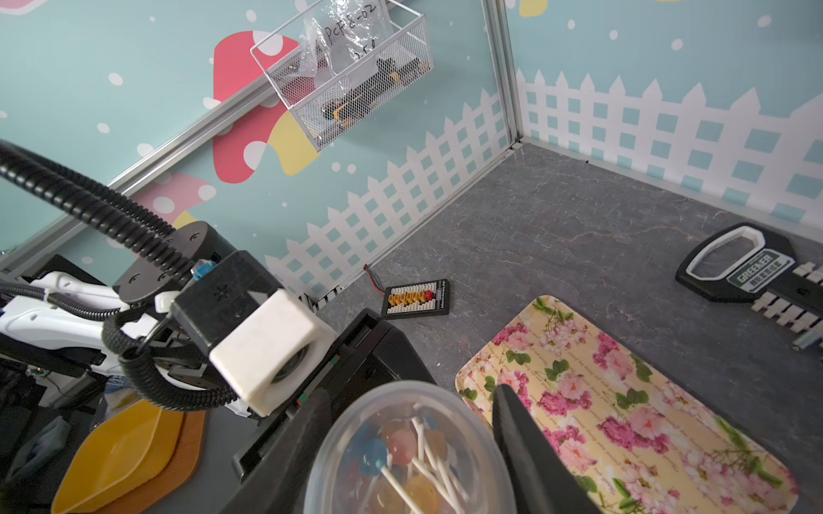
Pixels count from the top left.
The true width of the small connector board at 413,300 is 0.07m.
Of the flowered tray at 656,455 and the small connector board at 413,300, the camera is closer to the flowered tray.
